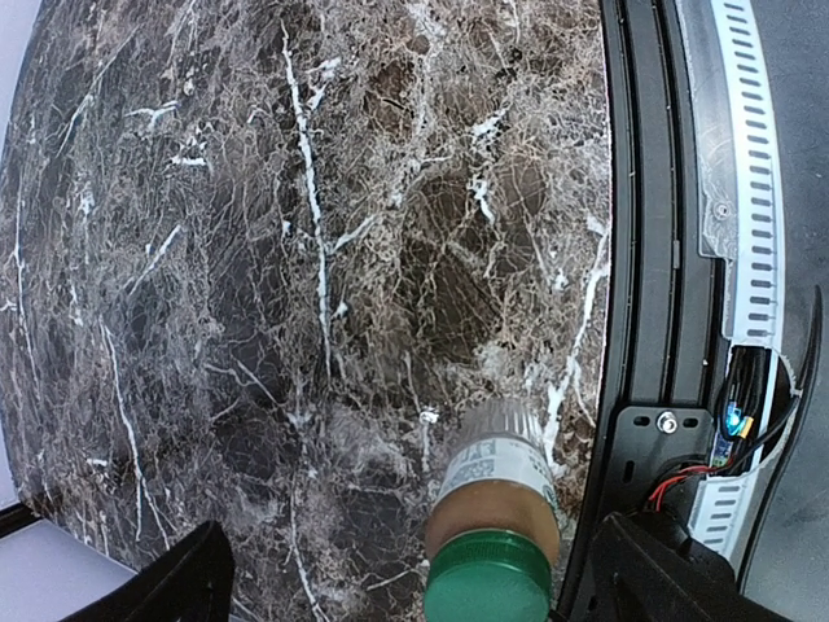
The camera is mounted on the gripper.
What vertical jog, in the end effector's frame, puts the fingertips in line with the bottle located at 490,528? 2.7 cm down
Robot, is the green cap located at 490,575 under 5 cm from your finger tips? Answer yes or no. yes
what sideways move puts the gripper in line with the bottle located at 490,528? 2.5 cm right
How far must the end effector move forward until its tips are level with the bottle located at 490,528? approx. 2.6 cm
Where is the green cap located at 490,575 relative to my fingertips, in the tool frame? 2.2 cm right; 2.6 cm down; 0.7 cm forward
